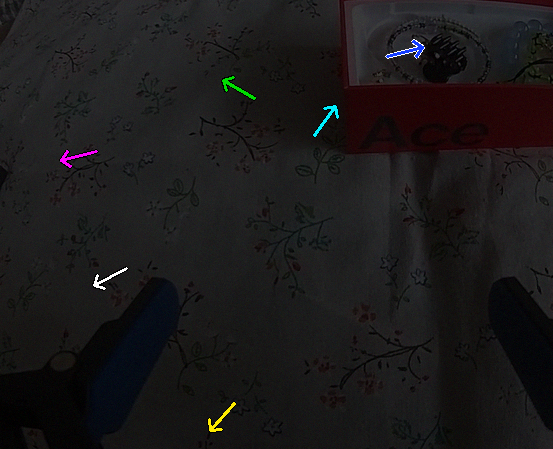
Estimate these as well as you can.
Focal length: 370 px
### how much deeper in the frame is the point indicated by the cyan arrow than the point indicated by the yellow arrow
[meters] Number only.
0.062

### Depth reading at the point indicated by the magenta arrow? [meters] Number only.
0.244

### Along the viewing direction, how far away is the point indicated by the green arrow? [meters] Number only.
0.240

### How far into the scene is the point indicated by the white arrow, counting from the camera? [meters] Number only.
0.203

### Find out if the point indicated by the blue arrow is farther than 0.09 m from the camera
yes

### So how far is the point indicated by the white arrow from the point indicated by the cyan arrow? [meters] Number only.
0.186

